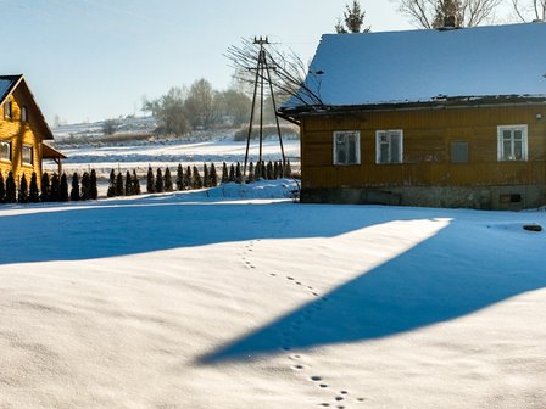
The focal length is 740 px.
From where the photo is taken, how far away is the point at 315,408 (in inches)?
187

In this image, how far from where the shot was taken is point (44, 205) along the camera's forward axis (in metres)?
22.1

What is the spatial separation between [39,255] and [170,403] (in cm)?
453

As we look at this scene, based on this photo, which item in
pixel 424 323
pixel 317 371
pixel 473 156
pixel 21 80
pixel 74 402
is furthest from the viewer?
pixel 21 80

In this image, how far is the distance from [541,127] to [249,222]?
10.3 m

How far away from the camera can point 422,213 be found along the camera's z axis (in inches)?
649

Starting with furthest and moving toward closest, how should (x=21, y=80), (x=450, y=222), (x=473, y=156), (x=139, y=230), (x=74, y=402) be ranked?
(x=21, y=80)
(x=473, y=156)
(x=450, y=222)
(x=139, y=230)
(x=74, y=402)

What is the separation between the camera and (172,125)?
3238 inches

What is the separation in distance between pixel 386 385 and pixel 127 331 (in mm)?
1987

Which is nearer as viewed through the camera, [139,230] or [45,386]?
[45,386]

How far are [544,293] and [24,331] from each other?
5429 mm

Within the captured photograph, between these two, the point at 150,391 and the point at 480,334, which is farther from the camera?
the point at 480,334

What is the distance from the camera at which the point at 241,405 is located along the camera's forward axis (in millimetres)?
4728

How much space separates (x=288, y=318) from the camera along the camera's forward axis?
674cm

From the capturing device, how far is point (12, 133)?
3448 centimetres

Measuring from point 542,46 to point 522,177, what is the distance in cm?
442

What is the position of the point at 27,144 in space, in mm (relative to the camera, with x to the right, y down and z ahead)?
(-11079, -2657, 36417)

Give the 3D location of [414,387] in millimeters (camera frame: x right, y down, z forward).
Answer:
(1005, 1301, 5086)

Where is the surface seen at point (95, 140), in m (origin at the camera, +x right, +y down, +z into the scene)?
(-17.94, -6.40, 80.99)

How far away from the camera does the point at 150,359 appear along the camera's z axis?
531cm

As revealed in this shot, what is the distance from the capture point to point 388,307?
24.2ft

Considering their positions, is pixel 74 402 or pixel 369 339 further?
pixel 369 339

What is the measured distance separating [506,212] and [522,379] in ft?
47.2
